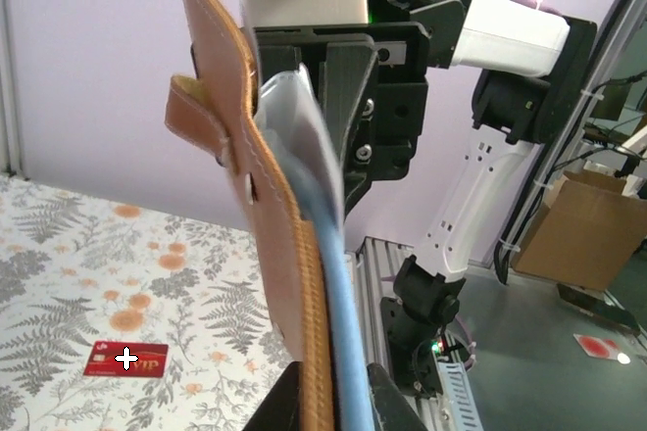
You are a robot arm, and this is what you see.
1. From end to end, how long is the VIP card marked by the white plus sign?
87 millimetres.
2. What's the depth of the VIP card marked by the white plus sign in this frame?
504 millimetres.
